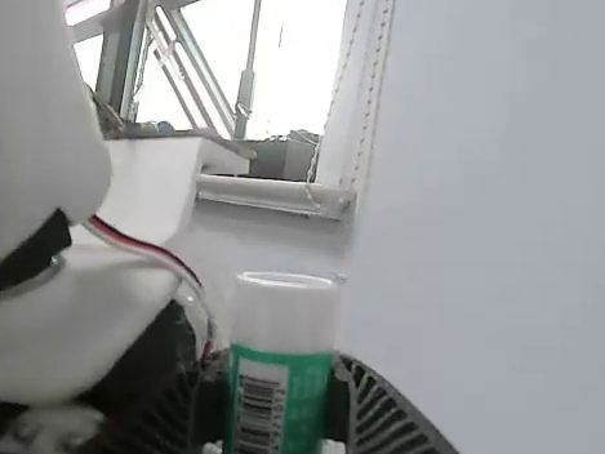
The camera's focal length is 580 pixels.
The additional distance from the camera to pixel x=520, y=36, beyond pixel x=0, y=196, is 40.0 cm.
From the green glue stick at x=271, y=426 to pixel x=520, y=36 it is 46.7 cm.
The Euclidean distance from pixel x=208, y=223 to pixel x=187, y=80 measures 80.3 cm.
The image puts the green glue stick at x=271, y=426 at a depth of 11.1 cm.
